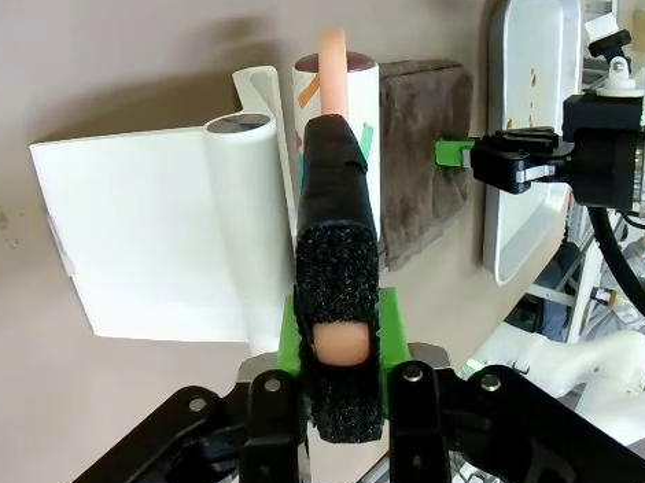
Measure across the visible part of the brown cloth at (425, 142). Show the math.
Real span ≈ 16.4 cm
Edges: (425, 246), (426, 61)
Span in the image = √((426 - 425)² + (246 - 61)²) = 185 px
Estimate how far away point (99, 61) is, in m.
0.198
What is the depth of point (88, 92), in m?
0.198
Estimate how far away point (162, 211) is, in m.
0.189
